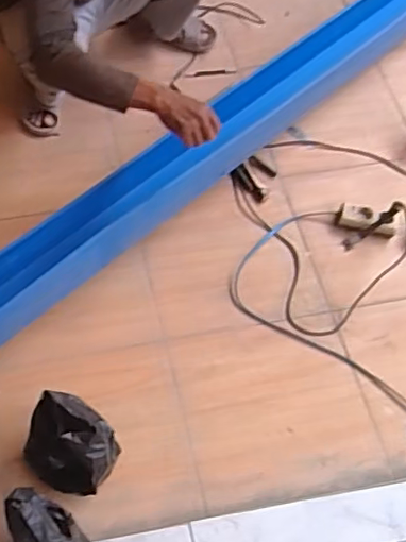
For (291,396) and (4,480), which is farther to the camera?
(291,396)

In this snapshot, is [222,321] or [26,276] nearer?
[26,276]

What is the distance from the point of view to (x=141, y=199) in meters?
1.34

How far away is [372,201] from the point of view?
1.59 meters

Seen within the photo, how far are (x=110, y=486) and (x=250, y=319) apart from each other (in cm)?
48.0

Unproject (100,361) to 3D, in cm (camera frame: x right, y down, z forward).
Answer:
(-22.3, 19.8, 131.4)

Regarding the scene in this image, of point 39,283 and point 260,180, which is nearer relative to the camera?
point 39,283

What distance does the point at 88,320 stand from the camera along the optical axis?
135.9 cm

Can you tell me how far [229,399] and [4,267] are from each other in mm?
541

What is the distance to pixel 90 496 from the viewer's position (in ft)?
3.80

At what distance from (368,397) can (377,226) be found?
0.40m

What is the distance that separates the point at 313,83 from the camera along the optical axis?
5.135 ft

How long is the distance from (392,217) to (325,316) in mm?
278

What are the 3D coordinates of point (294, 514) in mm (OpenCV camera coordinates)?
(173, 468, 1182)

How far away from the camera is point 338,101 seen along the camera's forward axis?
68.51 inches

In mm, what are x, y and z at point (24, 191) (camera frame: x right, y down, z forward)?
(-438, -191, 1504)

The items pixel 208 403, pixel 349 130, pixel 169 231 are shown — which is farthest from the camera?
pixel 349 130

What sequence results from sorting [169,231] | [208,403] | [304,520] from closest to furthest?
[304,520], [208,403], [169,231]

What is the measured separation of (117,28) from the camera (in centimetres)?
171.5

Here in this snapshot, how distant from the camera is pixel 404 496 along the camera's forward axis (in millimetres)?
1218

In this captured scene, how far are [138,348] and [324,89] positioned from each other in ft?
2.58

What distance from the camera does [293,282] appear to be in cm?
146.8

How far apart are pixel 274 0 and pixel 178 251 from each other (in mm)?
865
